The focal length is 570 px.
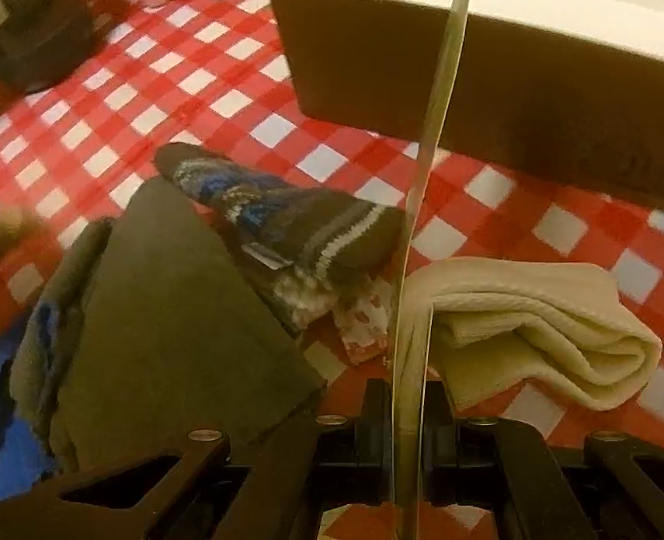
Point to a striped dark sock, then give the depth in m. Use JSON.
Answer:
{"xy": [297, 216], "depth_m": 0.317}

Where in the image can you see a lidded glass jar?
(25, 22)

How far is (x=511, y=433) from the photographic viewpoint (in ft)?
0.296

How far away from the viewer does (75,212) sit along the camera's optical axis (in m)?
0.430

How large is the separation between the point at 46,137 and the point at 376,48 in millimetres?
335

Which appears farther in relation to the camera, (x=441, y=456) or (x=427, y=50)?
(x=427, y=50)

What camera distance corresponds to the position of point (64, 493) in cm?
7.2

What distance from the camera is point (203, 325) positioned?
278 millimetres

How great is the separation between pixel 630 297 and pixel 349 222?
6.72 inches

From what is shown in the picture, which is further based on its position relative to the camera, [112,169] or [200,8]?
[200,8]

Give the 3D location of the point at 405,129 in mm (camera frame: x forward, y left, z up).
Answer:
(390, -50, 97)

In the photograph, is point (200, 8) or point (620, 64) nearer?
point (620, 64)

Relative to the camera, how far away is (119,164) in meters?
0.449

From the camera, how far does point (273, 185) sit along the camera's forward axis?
342 millimetres

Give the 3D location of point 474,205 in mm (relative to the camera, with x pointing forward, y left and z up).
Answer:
(362, -91, 41)

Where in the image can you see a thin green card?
[445, 71]

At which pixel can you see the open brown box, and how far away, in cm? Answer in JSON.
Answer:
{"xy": [561, 107], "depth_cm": 30.4}

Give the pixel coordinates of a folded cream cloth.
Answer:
(545,332)

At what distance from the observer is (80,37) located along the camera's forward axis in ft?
1.730

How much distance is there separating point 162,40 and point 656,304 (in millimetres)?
497

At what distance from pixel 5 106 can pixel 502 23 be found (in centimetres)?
51.6

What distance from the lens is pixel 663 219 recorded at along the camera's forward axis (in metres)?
0.328
